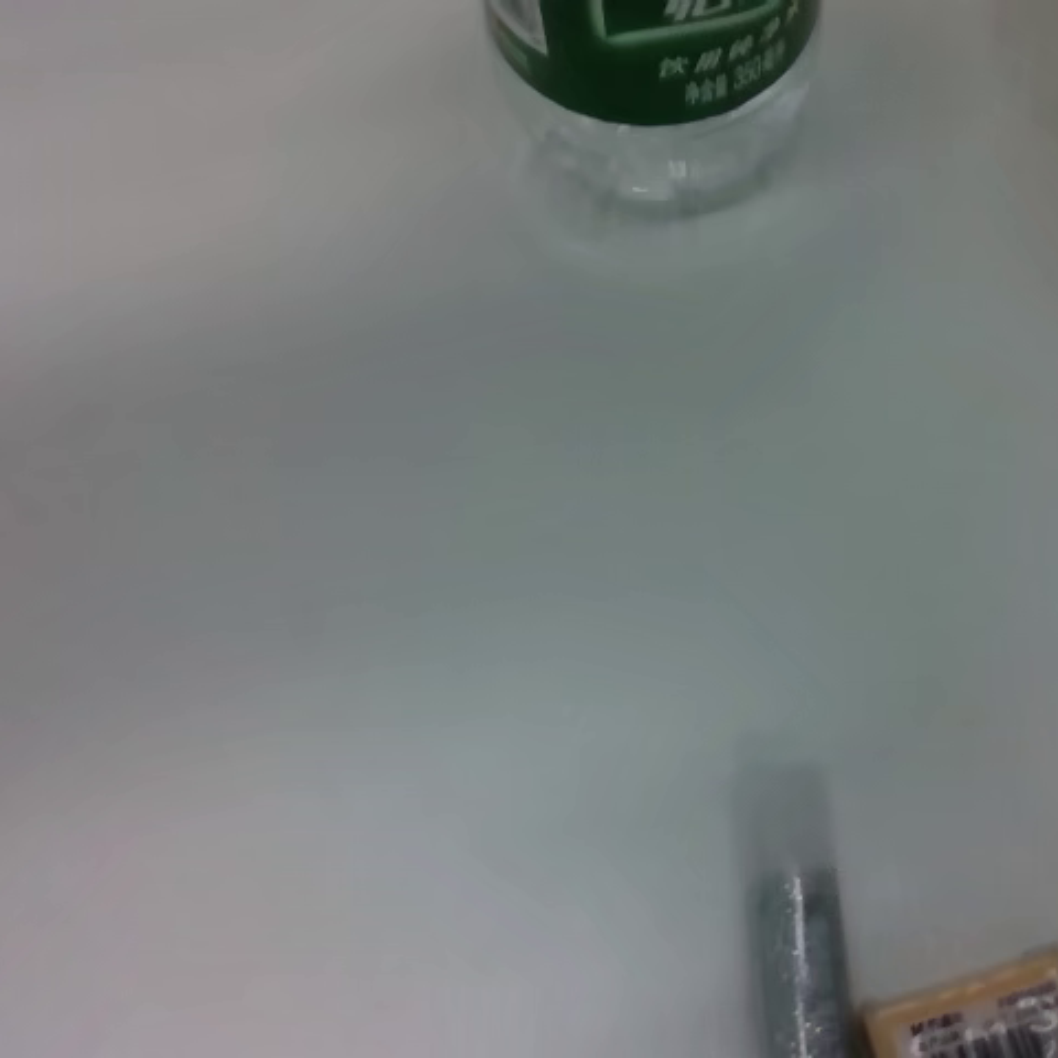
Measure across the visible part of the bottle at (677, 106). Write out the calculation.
Physical span ≈ 5.2 cm
Edge pixels: (512, 106), (801, 106)
Span in the image = 801 - 512 = 289 px
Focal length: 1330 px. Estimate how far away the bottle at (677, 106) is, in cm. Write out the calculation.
Distance = focal length · physical span / span in the image = 1330 · 5.2 / 289 = 23.9 cm
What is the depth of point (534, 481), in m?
0.234
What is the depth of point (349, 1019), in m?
0.203
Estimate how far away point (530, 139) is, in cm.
25.7
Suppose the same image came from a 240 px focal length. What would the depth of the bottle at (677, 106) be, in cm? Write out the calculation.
Distance = focal length · physical span / span in the image = 240 · 5.2 / 289 = 4.3 cm
